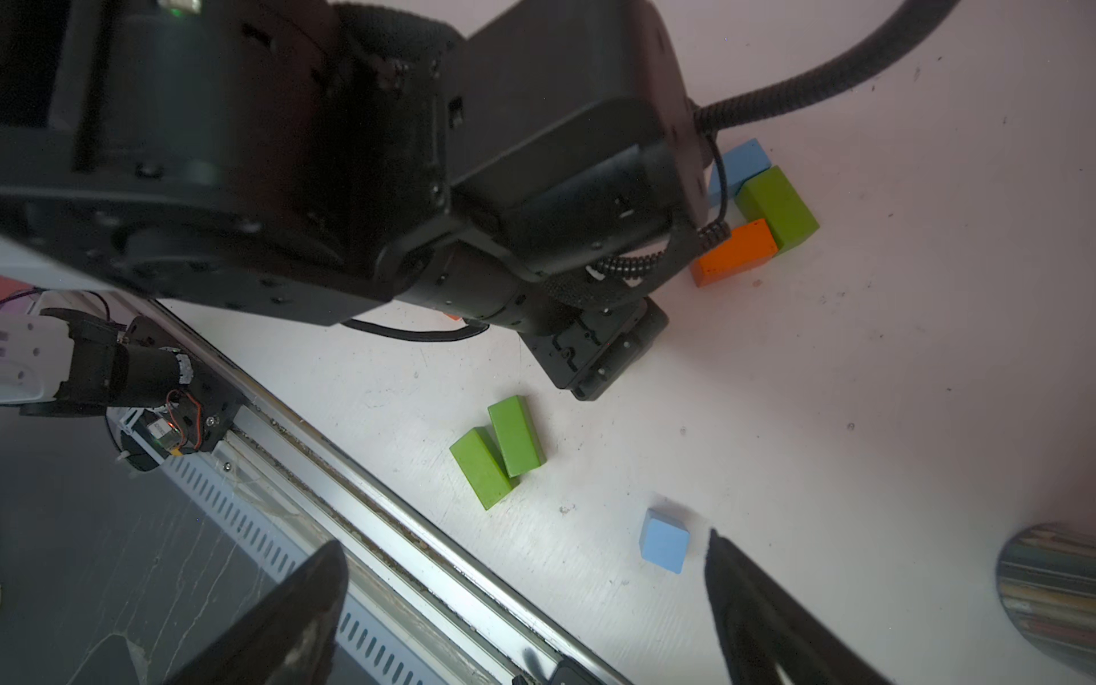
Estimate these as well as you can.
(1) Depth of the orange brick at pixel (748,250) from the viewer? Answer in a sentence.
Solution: In this image, the depth of the orange brick at pixel (748,250) is roughly 32.1 cm.
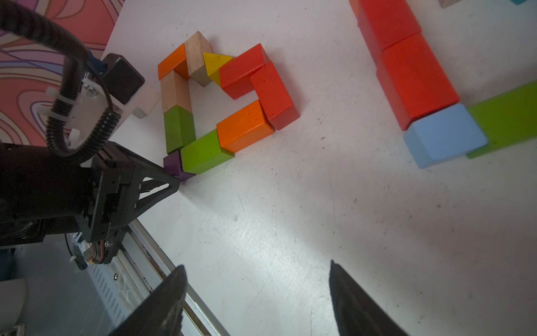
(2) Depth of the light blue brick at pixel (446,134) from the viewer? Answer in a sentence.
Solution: In this image, the depth of the light blue brick at pixel (446,134) is roughly 12.9 cm.
